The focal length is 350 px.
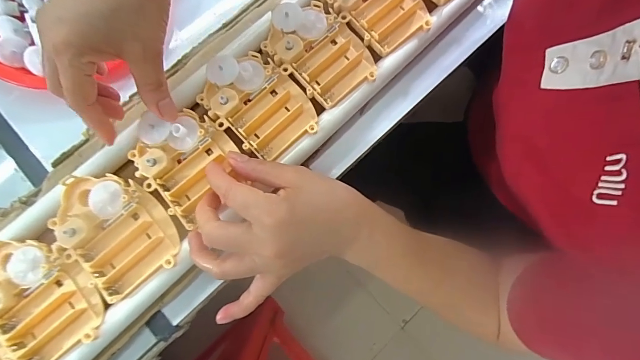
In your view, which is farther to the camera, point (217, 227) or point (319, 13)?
point (319, 13)

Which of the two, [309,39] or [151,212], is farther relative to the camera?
[309,39]

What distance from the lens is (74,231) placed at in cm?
25.9

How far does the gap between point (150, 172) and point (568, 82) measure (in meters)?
0.324

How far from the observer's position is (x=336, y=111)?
298mm

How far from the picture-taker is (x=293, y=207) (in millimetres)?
229

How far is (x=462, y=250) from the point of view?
0.324m

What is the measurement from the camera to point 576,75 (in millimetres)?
254

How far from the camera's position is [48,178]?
29.7cm

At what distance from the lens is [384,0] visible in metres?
0.327

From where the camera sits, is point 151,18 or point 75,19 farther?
point 151,18

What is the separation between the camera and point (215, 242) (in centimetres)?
23.7

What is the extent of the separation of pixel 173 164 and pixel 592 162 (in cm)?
30.4

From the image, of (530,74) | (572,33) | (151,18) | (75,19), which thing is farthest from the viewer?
(530,74)

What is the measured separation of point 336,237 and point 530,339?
0.189 m

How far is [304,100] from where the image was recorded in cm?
30.4

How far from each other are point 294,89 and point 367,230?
5.39 inches

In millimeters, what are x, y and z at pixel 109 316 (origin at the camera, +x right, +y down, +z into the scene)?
(-158, 103, 261)

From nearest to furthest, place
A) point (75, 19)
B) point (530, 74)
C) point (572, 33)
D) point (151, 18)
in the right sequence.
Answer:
point (75, 19) → point (151, 18) → point (572, 33) → point (530, 74)

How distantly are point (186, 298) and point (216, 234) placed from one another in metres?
0.093

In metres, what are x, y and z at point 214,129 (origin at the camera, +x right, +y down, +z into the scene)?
(-0.086, -0.041, 0.283)

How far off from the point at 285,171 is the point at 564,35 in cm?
22.7

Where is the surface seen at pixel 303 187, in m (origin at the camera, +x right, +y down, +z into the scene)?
(-0.012, 0.006, 0.248)
